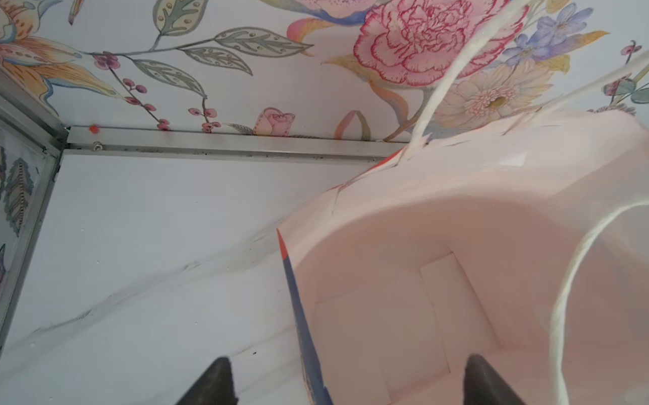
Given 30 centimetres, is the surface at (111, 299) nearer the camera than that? No.
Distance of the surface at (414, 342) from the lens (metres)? 0.362
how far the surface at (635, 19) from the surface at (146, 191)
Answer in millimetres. 542
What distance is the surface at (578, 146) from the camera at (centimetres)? 18.0
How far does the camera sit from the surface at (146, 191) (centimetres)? 41.4
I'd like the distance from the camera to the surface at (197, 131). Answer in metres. 0.465
